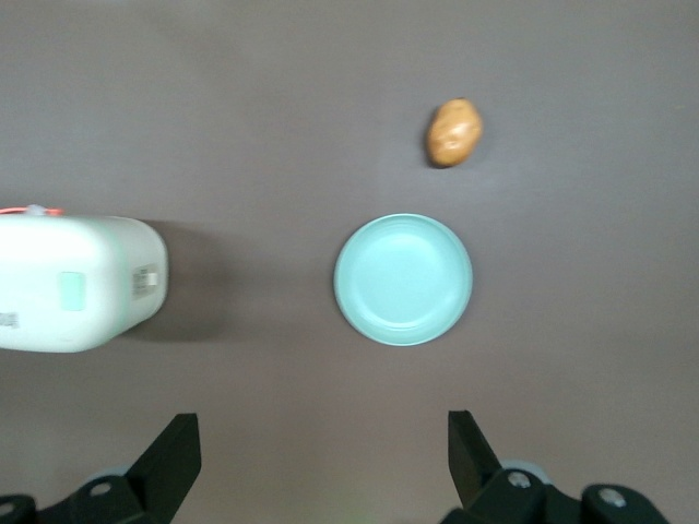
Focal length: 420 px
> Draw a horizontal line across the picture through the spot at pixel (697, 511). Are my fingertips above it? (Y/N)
Y
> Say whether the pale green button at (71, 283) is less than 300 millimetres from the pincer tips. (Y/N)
N
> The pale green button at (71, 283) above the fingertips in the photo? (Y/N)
Y
